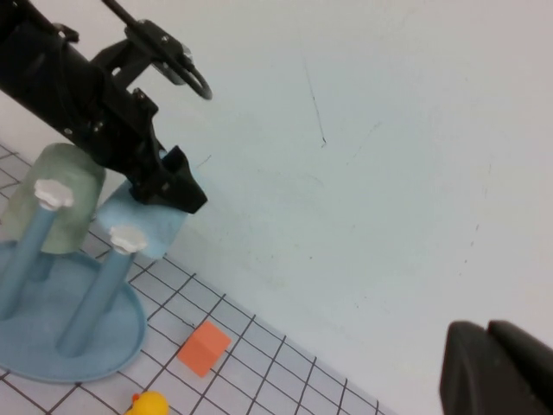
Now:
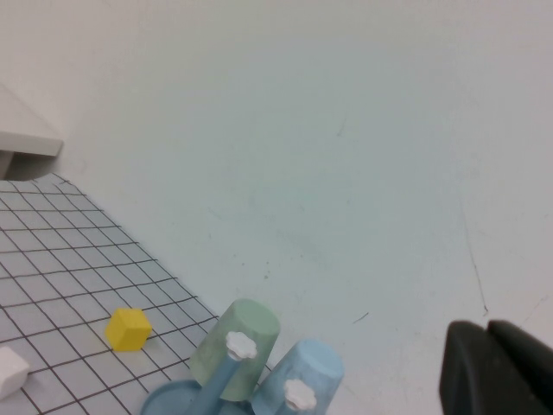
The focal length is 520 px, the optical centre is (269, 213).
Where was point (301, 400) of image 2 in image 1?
[130, 243]
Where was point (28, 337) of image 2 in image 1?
out of view
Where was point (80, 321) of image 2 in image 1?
out of view
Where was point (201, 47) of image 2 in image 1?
out of view
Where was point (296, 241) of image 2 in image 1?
hidden
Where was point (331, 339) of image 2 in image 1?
hidden
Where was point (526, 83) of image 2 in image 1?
out of view
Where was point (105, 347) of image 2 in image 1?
out of view
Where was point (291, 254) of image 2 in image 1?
hidden
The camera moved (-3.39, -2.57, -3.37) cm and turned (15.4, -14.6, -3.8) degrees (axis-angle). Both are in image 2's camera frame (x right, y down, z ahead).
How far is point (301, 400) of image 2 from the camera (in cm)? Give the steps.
Match in image 1: (130, 243)
Lens distortion: small
Corrected for the turn = (130, 243) rotated by (-15.4, 14.6, 3.8) degrees = (256, 381)
Disparity in x = 256 − 301 = -45 px
Pixels from centre = 256 − 269 = -13 px
Depth = (focal length × move right − pixels from centre × move ahead) / disparity = (520 × (-3.39) − (-13) × (-3.37)) / (-45) = (-1762.8 − 43.81) / (-45) = -1806.61 / (-45) = 40.1 cm
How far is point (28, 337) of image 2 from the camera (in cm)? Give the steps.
Match in image 1: out of view, so can't triangulate
Depth by eye ≈ 49.8 cm
